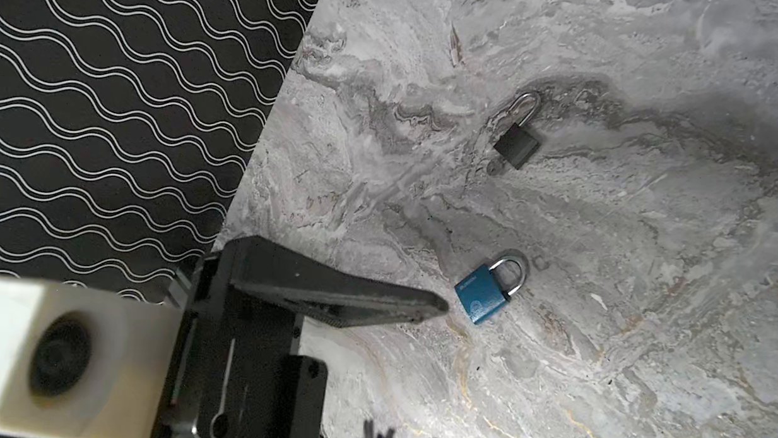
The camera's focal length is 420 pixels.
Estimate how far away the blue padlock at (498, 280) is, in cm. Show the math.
Physical span ≈ 6.4 cm
Edges: (464, 308), (525, 259)
Span in pixels = √((525 - 464)² + (308 - 259)²) = 78 px
Depth = focal length · physical span / span in pixels = 420 · 6.4 / 78 = 34.5 cm
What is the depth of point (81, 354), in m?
0.120
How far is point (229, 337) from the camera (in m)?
0.159
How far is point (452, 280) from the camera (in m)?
0.395
